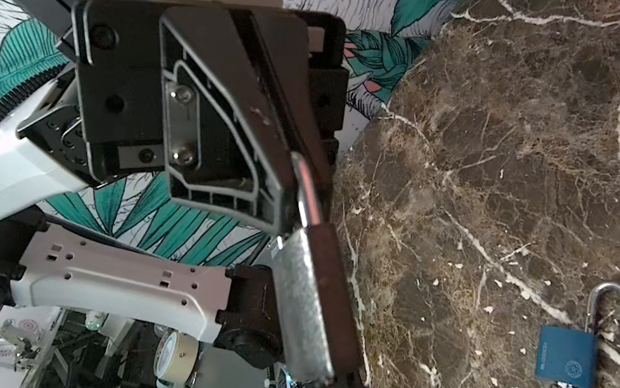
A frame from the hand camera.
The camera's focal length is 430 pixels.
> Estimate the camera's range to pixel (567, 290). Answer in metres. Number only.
0.32
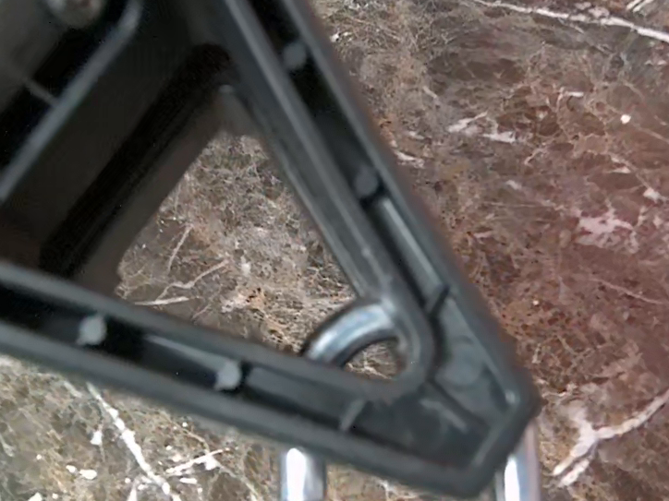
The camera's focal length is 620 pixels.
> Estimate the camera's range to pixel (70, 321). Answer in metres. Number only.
0.06
